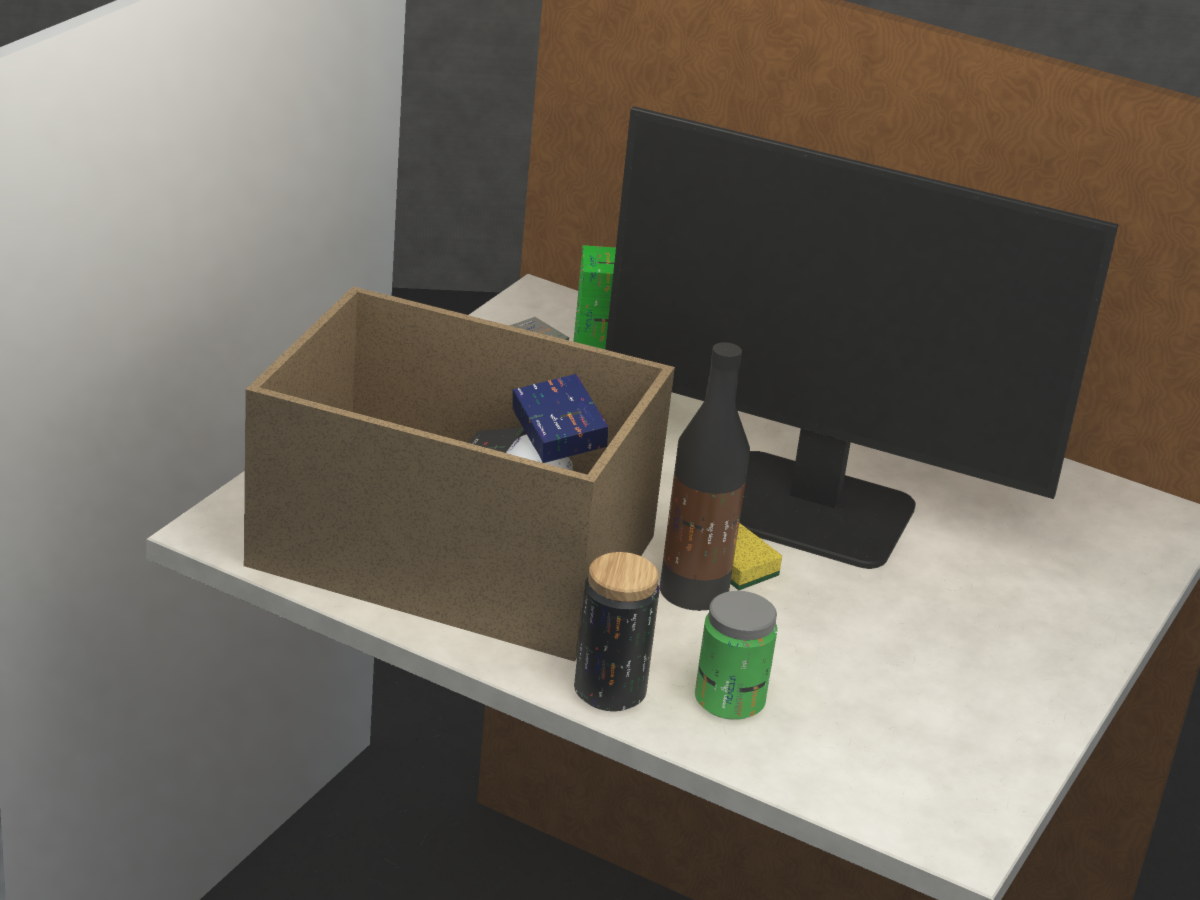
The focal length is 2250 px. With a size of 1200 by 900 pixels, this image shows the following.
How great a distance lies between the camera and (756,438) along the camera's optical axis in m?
2.749

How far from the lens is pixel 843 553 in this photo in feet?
8.303

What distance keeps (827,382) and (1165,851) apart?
4.780 feet

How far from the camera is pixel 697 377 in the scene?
8.487 feet

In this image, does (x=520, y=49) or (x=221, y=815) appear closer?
(x=221, y=815)

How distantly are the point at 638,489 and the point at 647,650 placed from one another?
0.233 metres

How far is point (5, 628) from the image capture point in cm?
266.9

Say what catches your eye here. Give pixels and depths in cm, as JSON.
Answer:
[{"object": "jar", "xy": [736, 655], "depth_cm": 222.2}]

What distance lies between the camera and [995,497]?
105.60 inches

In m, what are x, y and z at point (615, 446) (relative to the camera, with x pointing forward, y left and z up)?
(2.277, -0.016, 0.004)

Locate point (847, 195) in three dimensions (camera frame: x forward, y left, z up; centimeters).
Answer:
(241.0, -26.5, 27.2)

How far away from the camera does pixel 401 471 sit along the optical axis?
2.289 meters

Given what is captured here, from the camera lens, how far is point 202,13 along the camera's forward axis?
102.90 inches

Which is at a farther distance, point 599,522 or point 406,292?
point 406,292

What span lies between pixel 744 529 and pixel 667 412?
0.172 meters

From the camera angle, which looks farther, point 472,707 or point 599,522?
point 472,707

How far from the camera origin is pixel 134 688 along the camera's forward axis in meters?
2.967

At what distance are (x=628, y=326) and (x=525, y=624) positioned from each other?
1.409 ft
